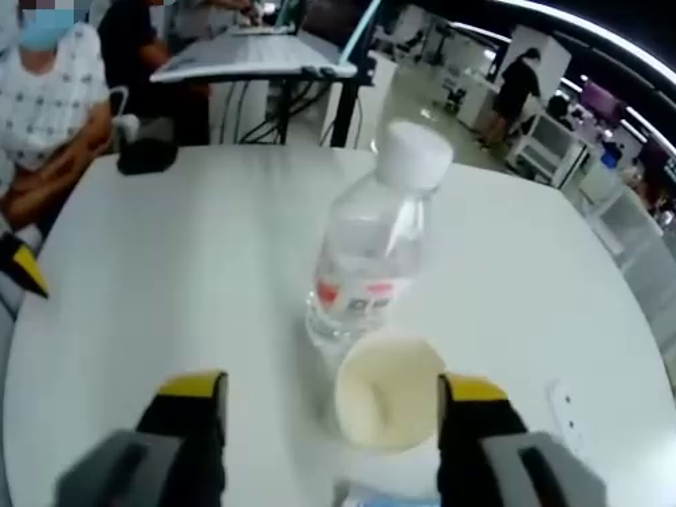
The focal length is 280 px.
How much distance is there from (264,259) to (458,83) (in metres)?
4.530

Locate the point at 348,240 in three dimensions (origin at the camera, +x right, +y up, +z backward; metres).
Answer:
(0.005, 0.006, -0.142)

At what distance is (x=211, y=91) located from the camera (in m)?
1.134

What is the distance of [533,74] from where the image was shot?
1.916 m

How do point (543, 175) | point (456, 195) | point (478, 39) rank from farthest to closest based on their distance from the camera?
point (478, 39) → point (543, 175) → point (456, 195)

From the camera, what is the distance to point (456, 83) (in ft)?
11.356

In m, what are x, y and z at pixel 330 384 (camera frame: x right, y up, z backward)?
(-0.005, -0.103, -0.204)

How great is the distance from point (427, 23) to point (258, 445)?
583.3cm

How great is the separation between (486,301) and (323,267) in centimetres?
23.5

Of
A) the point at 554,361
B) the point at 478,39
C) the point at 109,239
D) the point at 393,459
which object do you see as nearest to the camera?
the point at 393,459

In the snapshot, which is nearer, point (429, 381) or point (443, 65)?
point (429, 381)

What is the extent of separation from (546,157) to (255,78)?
261.5 centimetres

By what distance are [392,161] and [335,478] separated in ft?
0.672

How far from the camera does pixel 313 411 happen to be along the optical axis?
18.7 centimetres

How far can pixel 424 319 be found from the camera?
10.39 inches

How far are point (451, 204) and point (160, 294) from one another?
0.416 metres

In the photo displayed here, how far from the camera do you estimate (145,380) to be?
0.164m

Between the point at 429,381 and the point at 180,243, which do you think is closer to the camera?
the point at 429,381

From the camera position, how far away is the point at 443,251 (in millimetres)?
339

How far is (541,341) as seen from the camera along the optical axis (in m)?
0.274

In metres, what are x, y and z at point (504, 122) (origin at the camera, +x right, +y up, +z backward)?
(1.857, 1.437, -2.459)

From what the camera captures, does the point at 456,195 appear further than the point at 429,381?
Yes

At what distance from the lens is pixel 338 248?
14.7cm
